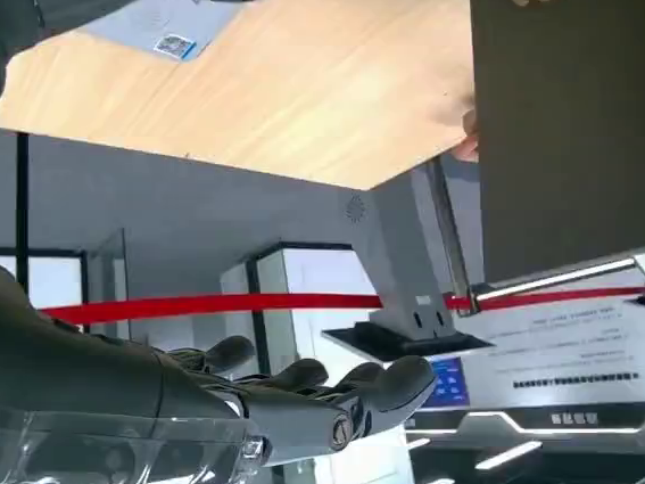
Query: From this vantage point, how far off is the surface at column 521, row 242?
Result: It's roughly 27.3cm from the lens.
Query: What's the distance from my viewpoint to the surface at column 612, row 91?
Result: Estimated at 26.2cm.
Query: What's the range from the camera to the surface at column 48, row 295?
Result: About 266.2cm from the camera.
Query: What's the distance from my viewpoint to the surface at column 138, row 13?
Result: Somewhere near 32.6cm.
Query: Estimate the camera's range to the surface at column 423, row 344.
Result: About 141.2cm.
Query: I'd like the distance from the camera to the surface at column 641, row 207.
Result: That's 23.4cm.
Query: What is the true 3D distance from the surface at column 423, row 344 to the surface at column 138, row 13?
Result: Close to 124.5cm.
